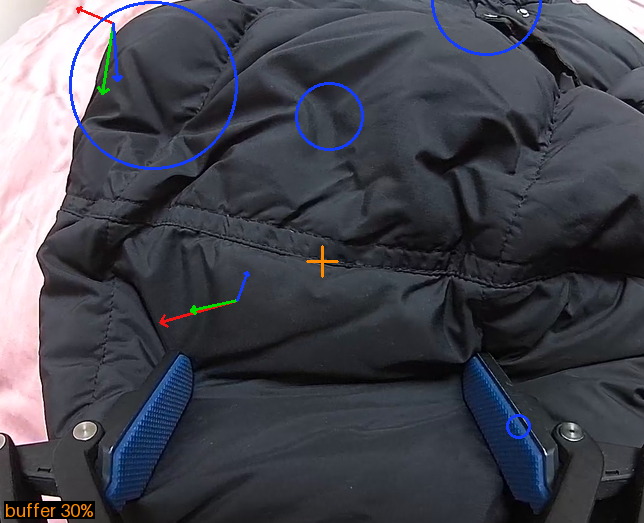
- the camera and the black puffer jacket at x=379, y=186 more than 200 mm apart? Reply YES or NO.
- NO.
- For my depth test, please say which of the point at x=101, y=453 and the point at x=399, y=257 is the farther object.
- The point at x=399, y=257.
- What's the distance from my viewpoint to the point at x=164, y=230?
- 106 mm.
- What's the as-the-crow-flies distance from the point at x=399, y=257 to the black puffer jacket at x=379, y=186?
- 20 mm.
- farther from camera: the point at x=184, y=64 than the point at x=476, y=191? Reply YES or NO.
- YES.
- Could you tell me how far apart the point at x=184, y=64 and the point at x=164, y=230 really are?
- 75 mm.
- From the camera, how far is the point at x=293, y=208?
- 97 mm.
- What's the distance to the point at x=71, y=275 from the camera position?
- 105 mm.
